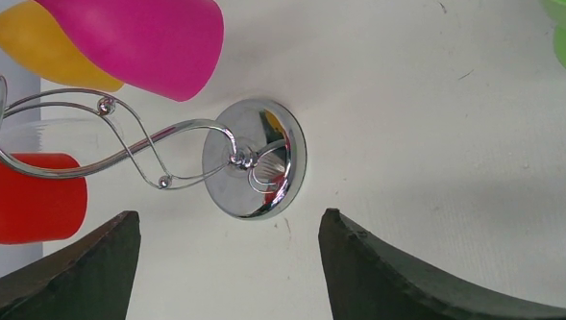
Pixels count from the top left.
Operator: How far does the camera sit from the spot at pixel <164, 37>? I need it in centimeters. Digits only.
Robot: 27.5
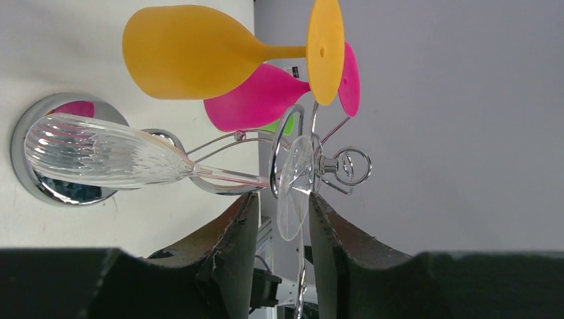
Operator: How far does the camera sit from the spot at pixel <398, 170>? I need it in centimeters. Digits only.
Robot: 82.9
